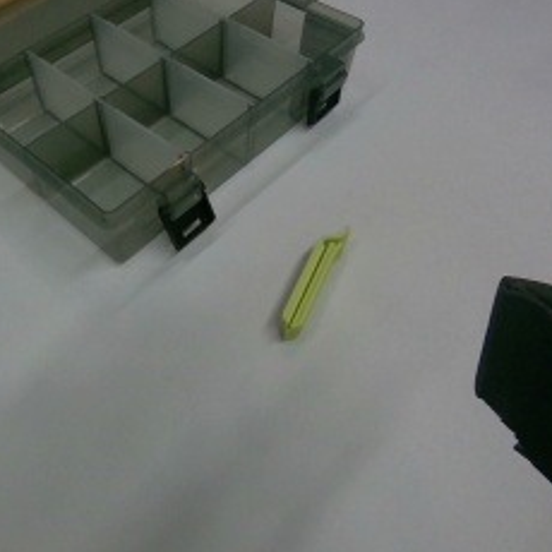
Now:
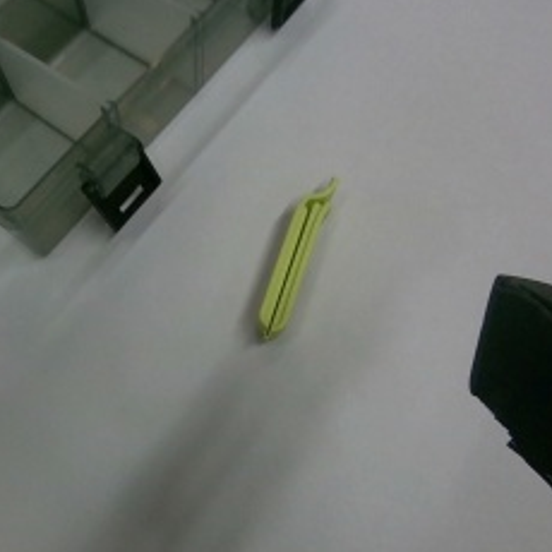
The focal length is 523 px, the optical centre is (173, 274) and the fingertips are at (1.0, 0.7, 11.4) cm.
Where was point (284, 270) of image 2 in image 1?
[304, 285]
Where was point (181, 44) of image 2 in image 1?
[239, 121]
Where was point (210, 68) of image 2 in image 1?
[258, 146]
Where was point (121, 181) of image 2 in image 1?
[186, 210]
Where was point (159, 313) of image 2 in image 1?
[204, 313]
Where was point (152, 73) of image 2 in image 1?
[217, 138]
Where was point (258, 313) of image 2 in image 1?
[281, 315]
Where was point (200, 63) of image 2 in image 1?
[251, 139]
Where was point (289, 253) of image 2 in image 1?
[308, 273]
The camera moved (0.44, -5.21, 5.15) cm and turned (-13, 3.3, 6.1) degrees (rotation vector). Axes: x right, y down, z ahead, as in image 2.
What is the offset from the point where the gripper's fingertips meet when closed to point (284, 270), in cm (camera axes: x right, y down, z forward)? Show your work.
In image 1: (304, 285)
Lens distortion: small
Without the rotation = (304, 285) rotated by (13, -3.3, -6.1) degrees = (269, 153)
Disparity in y = 153 - 270 = -117 px
Pixels from centre = 153 - 274 = -121 px
Depth = (focal length * move down - pixels from centre * move ahead) / disparity = (523 * (-5.21) - (-121) * 5.15) / (-117) = (-2724.83 - (-623.15)) / (-117) = -2101.68 / (-117) = 18.0 cm
Right of the camera = (x - centre x) * depth / focal length = (284 - 173) * 18.0 / 523 = 3.8 cm
Down from the camera = (y - centre y) * depth / focal length = (270 - 274) * 18.0 / 523 = -0.1 cm
Offset = (right, down, depth) - fingertips = (3.8, -0.1, 18.0) - (1.0, 0.7, 11.4) = (2.8, -0.8, 6.6) cm
Between the fingers? no
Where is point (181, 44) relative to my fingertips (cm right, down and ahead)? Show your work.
In image 1: (239, 121)
Lens distortion: small
Without the rotation = (239, 121) rotated by (13, -3.3, -6.1) degrees = (189, -24)
Disparity in y = -24 - 44 = -68 px
Pixels from centre = -24 - 274 = -298 px
Depth = (focal length * move down - pixels from centre * move ahead) / disparity = (523 * (-5.21) - (-298) * 5.15) / (-68) = (-2724.83 - (-1534.7)) / (-68) = -1190.13 / (-68) = 17.5 cm
Right of the camera = (x - centre x) * depth / focal length = (181 - 173) * 17.5 / 523 = 0.3 cm
Down from the camera = (y - centre y) * depth / focal length = (44 - 274) * 17.5 / 523 = -7.7 cm
Offset = (right, down, depth) - fingertips = (0.3, -7.7, 17.5) - (1.0, 0.7, 11.4) = (-0.7, -8.4, 6.1) cm
Between the fingers? no
